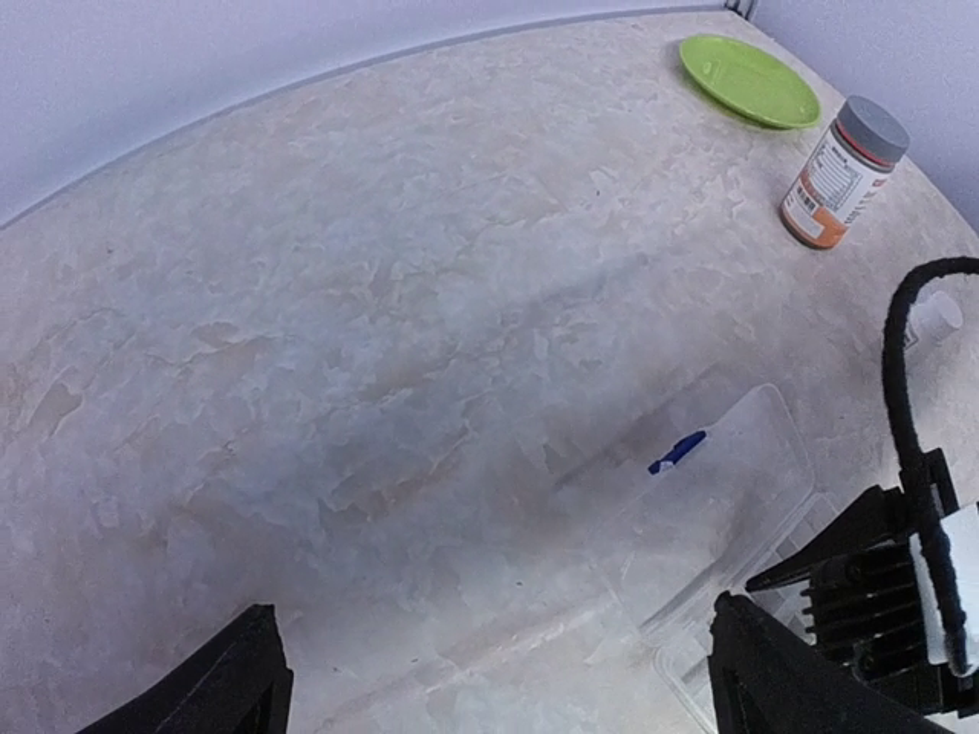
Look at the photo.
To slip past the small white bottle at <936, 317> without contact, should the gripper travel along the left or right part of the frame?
left
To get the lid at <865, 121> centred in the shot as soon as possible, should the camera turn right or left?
right
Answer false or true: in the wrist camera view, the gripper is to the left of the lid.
true
